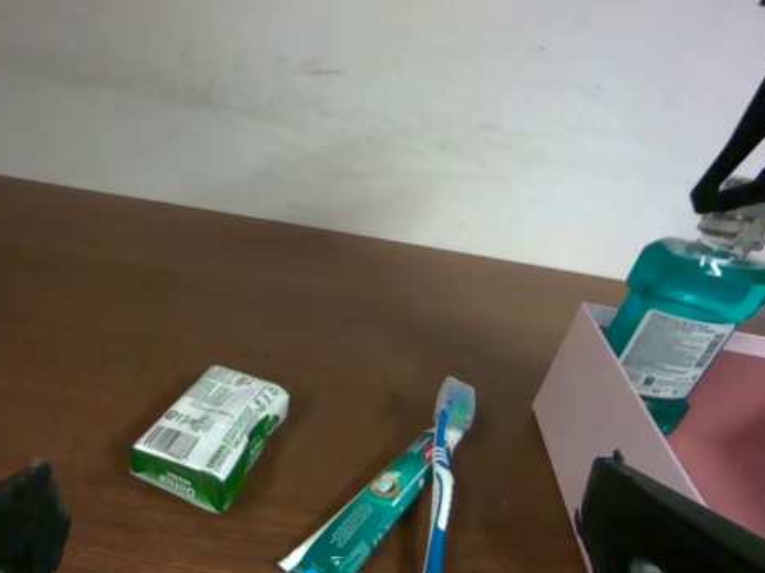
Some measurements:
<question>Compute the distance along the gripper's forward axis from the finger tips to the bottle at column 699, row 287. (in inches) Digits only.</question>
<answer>7.9</answer>
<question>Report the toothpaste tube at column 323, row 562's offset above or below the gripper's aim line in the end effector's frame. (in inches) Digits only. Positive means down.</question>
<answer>6.1</answer>
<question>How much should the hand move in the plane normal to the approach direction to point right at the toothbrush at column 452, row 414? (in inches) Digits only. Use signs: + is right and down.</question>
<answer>3.1, 5.5</answer>
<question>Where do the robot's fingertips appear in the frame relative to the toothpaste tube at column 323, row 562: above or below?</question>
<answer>Above</answer>
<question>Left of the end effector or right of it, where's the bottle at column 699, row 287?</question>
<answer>right</answer>
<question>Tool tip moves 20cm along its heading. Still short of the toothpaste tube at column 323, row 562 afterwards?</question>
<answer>No</answer>
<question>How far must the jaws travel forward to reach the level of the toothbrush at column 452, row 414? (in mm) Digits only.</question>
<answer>198</answer>
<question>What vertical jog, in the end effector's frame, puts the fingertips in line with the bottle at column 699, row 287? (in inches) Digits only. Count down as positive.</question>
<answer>2.1</answer>
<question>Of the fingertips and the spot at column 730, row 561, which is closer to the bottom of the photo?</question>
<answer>The spot at column 730, row 561</answer>
